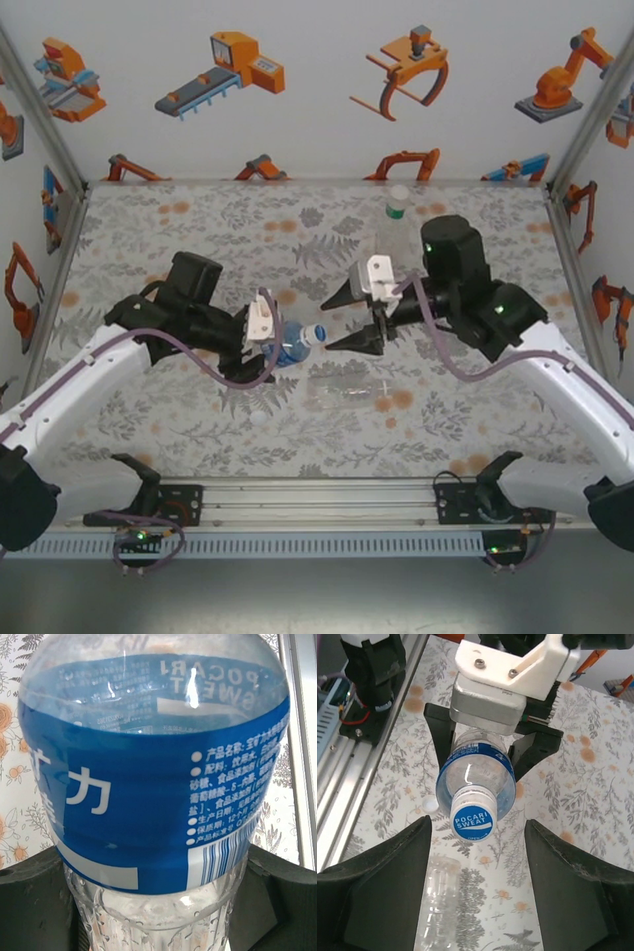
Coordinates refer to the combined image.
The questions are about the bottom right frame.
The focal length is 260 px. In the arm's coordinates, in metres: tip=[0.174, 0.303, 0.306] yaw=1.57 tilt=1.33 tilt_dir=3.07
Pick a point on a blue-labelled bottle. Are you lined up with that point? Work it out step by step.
Blue-labelled bottle: at (476, 777)
Spot straight below the gripper: (472, 831)
Error right in the picture ≈ 0.003 m
Error up in the picture ≈ 0.041 m
Picture right, in the arm's axes = (cos(yaw), sin(yaw)) = (cos(1.57), sin(1.57)) = (0.001, 1.000)
Picture up, in the arm's axes = (-sin(yaw), cos(yaw)) = (-1.000, 0.001)
Move = error right × picture right + error up × picture up = 0.003 × (0.001, 1.000) + 0.041 × (-1.000, 0.001) = (-0.041, 0.003) m
Target = tip + move = (0.174, 0.303) + (-0.041, 0.003) = (0.133, 0.306) m
Length of the move = √((-0.041)² + 0.003²) = 0.041 m
Lined up (within 0.02 m)? 0.041 ≥ 0.02, so no
